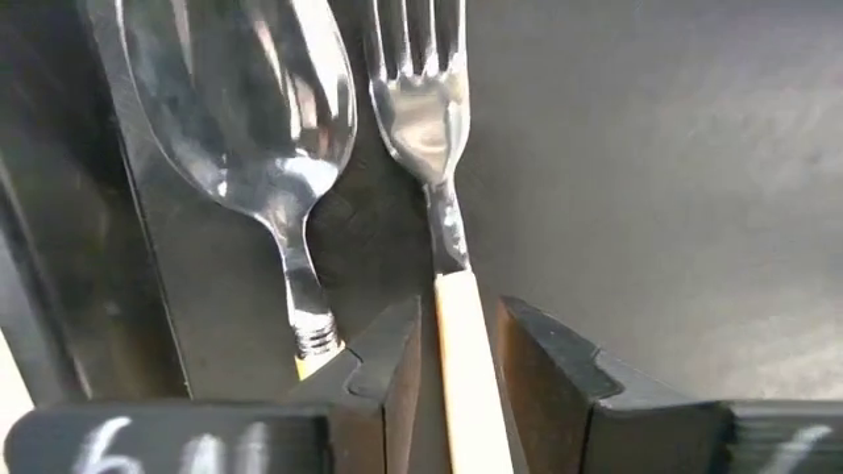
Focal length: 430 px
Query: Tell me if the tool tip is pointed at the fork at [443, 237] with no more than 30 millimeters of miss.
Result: yes
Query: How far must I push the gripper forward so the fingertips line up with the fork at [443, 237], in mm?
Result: about 13 millimeters
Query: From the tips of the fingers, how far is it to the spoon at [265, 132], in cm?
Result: about 6.5 centimeters
